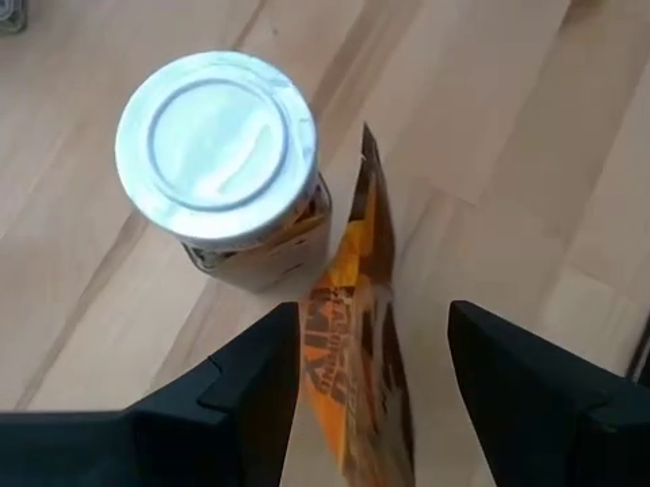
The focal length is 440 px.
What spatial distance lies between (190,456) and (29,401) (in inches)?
7.13

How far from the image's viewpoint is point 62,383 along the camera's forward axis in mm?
186

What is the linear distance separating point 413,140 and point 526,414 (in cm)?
16.2

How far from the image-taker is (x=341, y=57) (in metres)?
0.219

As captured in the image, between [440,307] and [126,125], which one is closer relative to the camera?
[126,125]

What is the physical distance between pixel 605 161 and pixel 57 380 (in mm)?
271

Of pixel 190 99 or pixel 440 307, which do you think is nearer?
pixel 190 99

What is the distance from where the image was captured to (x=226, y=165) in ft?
0.309

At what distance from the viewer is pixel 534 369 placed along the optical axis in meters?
0.068

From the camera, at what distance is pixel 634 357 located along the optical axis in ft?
0.630

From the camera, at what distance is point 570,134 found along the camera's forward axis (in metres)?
0.214

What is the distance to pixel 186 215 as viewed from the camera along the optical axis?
9.3 cm

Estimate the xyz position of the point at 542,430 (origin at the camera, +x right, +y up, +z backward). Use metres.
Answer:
(0.033, -0.028, -0.066)

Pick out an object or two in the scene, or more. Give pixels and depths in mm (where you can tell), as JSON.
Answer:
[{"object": "white-lidded jar", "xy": [217, 135], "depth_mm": 95}, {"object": "brown packet", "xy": [360, 337]}]

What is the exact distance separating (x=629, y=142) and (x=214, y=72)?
209mm

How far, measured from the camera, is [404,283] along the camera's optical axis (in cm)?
19.8

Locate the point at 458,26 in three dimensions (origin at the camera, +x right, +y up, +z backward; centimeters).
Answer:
(6.8, 11.1, -22.4)

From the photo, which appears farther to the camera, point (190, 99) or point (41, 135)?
point (41, 135)
